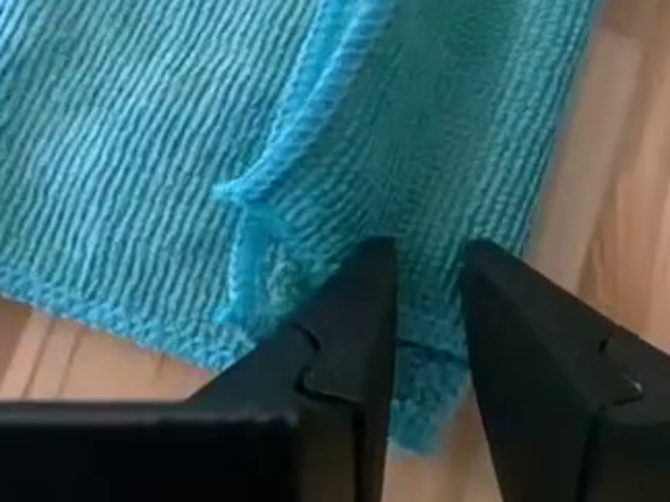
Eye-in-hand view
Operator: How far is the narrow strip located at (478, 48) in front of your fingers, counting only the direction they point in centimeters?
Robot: 1.3 centimetres
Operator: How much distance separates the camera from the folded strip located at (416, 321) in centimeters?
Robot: 10.1 centimetres
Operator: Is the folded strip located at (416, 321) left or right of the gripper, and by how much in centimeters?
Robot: 0.5 centimetres to the left
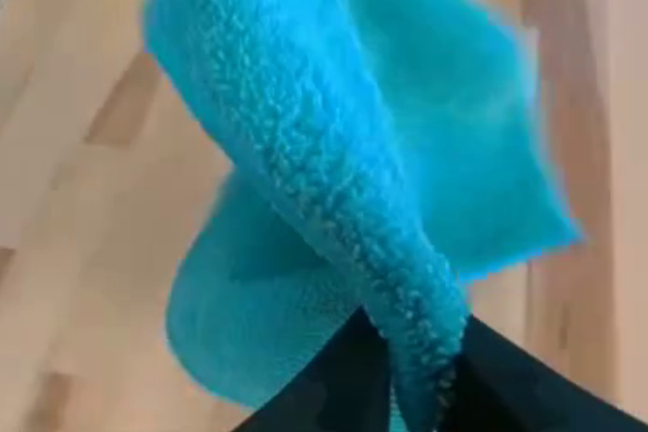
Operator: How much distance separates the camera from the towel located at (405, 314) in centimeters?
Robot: 8.7 centimetres
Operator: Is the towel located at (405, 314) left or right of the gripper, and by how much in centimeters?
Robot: 0.3 centimetres to the left
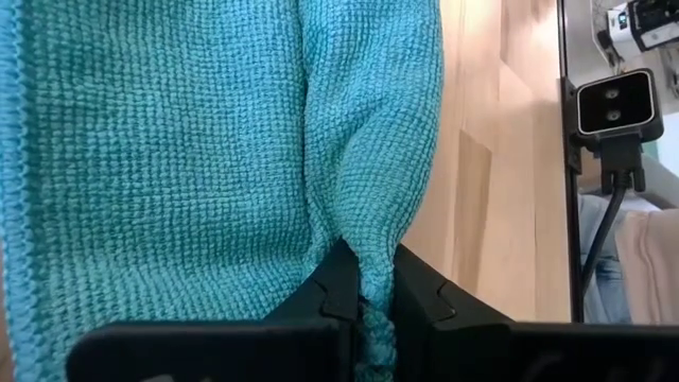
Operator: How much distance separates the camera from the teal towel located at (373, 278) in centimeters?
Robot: 8.4 centimetres
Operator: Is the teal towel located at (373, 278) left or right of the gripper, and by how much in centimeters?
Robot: 0.2 centimetres to the left
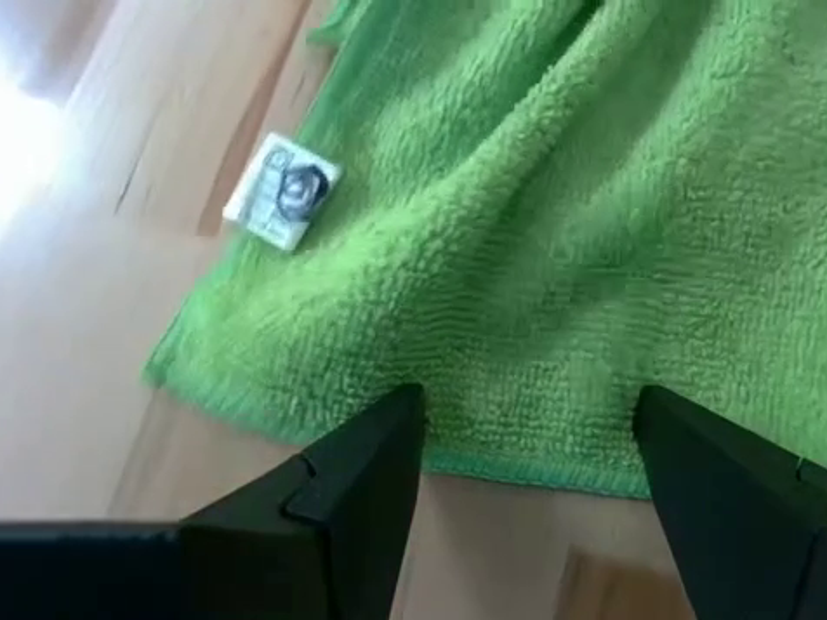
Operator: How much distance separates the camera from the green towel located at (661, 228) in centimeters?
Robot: 12.2 centimetres
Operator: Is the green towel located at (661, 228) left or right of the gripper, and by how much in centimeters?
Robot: 2.7 centimetres to the right
